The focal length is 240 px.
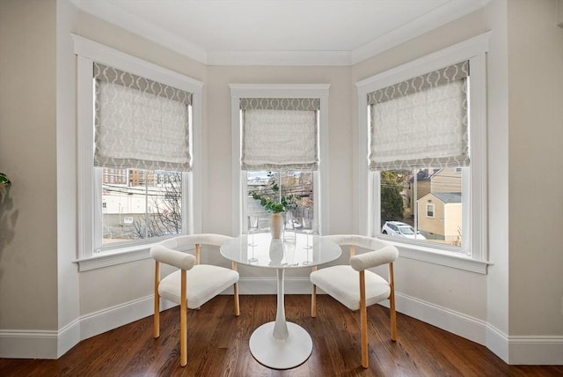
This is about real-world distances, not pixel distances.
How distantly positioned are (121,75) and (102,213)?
119cm

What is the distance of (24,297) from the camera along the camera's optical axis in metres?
1.73

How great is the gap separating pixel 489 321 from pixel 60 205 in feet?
10.6

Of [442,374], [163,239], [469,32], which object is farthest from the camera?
[163,239]

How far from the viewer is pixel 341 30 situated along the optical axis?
226cm

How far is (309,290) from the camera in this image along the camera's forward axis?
8.71 feet

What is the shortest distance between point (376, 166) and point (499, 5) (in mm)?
1424

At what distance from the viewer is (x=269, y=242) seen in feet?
6.57

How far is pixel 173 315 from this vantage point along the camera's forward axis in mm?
2240

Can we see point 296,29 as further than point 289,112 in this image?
No

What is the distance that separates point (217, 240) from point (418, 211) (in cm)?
192

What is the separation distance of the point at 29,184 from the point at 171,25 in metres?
1.72

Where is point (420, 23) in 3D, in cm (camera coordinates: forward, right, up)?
(212, 121, 144)

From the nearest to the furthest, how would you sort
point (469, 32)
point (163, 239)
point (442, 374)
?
point (442, 374), point (469, 32), point (163, 239)

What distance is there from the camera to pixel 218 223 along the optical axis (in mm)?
2652

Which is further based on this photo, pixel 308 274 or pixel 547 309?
pixel 308 274

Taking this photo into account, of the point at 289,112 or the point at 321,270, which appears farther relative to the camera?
the point at 289,112

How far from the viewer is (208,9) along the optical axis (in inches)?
78.4

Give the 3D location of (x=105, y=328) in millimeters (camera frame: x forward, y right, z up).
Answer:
(1991, -1441, -1139)

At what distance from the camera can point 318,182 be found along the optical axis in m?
2.68

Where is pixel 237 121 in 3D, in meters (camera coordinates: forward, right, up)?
(2.62, -0.48, 0.71)

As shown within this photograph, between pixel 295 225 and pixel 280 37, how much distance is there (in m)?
1.92

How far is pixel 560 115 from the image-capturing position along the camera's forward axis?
5.32 feet
